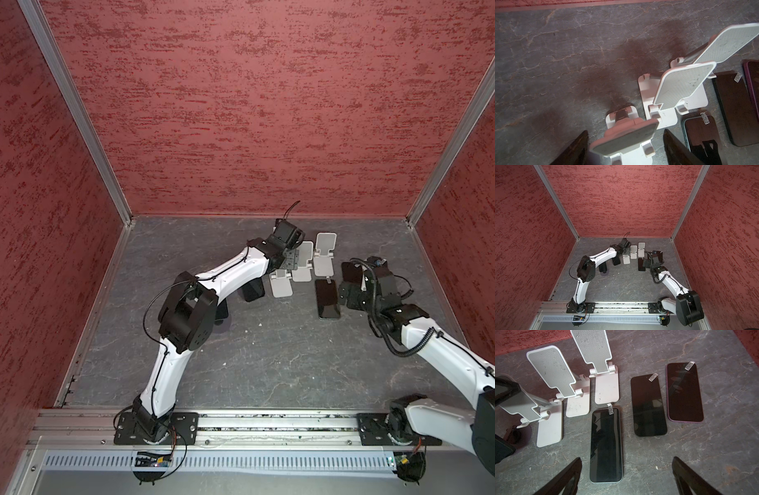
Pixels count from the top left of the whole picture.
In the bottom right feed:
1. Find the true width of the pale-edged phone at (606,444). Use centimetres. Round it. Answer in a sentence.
In reality, the pale-edged phone at (606,444) is 7 centimetres wide.
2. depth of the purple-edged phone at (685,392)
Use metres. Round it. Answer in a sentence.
The camera sees the purple-edged phone at (685,392) at a depth of 0.22 metres.
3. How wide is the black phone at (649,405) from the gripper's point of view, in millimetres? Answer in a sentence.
The estimated width of the black phone at (649,405) is 72 millimetres.
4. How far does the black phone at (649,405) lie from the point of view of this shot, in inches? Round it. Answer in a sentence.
The range from the camera to the black phone at (649,405) is 9 inches.
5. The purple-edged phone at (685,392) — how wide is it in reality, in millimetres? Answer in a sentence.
To fit around the purple-edged phone at (685,392), the fingers should spread 74 millimetres.
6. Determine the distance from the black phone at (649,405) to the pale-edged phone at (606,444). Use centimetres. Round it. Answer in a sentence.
In the real scene, the black phone at (649,405) and the pale-edged phone at (606,444) are separated by 13 centimetres, point to point.
